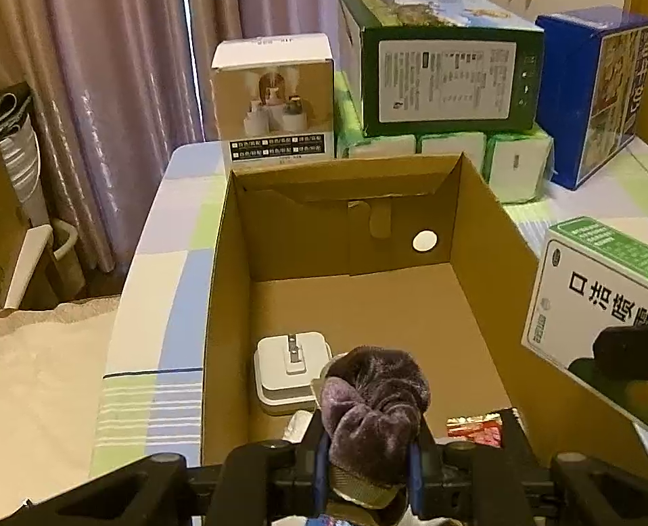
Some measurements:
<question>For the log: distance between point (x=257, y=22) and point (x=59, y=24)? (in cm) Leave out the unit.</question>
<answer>62.4</answer>
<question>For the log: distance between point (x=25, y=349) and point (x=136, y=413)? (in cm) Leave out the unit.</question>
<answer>59.8</answer>
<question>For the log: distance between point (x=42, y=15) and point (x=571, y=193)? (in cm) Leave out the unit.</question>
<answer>149.8</answer>
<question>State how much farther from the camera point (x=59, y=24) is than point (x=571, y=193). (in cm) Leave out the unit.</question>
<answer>65.2</answer>
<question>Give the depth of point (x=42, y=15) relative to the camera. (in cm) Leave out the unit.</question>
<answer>122.4</answer>
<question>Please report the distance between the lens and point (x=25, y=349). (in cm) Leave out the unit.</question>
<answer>82.9</answer>
